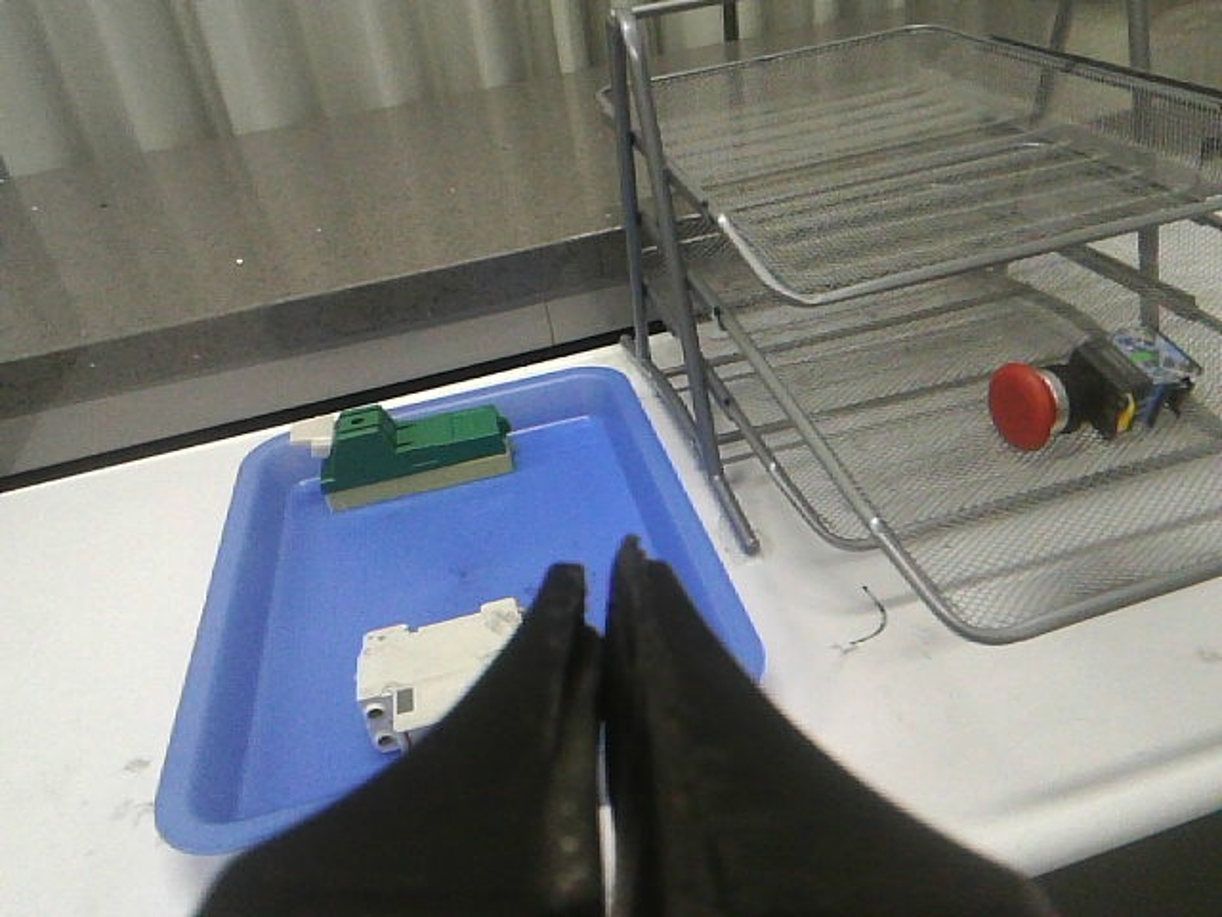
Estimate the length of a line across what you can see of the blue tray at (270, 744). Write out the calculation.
Physical size ≈ 26.0 cm
Opposite edges: (189, 666), (688, 501)
Size in pixels = sqrt((688 - 189)^2 + (666 - 501)^2) = 526 px
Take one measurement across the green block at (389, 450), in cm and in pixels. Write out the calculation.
Physical size ≈ 11.7 cm
Opposite edges: (322, 464), (508, 427)
Size in pixels = sqrt((508 - 322)^2 + (464 - 427)^2) = 190 px
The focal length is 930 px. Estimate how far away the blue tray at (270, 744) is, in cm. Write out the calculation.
Distance = focal length * physical size / size in pixels = 930 * 26.0 / 526 = 46.0 cm
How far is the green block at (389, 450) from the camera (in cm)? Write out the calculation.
Distance = focal length * physical size / size in pixels = 930 * 11.7 / 190 = 57.3 cm
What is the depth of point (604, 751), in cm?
10.6
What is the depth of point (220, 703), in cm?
43.9
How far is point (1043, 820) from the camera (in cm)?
35.6
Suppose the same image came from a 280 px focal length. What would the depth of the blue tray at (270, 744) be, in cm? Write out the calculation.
Distance = focal length * physical size / size in pixels = 280 * 26.0 / 526 = 13.8 cm
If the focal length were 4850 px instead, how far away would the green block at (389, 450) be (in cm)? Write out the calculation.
Distance = focal length * physical size / size in pixels = 4850 * 11.7 / 190 = 298.7 cm
